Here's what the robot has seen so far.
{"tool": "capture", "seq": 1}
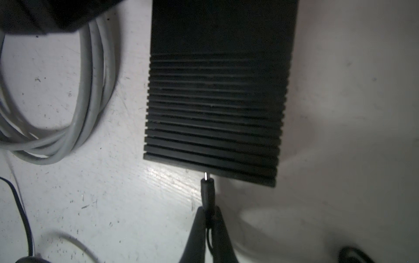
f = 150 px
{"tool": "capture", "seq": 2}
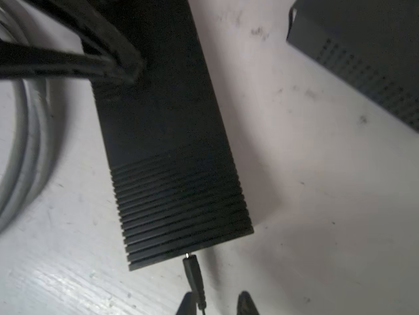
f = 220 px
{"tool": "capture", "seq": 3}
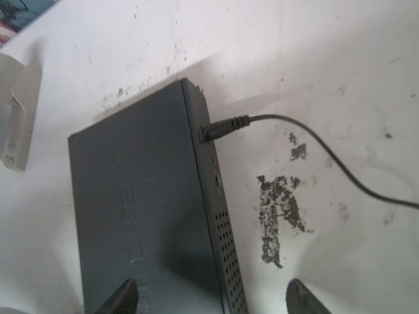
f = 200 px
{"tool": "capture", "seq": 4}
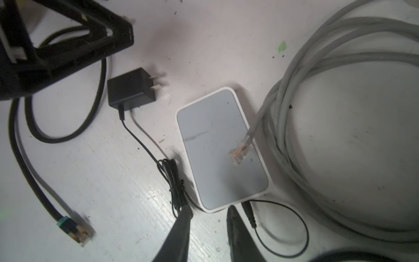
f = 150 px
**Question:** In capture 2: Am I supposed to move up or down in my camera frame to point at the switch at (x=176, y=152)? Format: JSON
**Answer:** {"result": "up"}

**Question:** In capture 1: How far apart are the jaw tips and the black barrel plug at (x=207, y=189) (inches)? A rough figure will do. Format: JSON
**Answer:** {"result_in": 1}

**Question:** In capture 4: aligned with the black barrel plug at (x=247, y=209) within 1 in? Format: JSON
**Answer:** {"result": false}

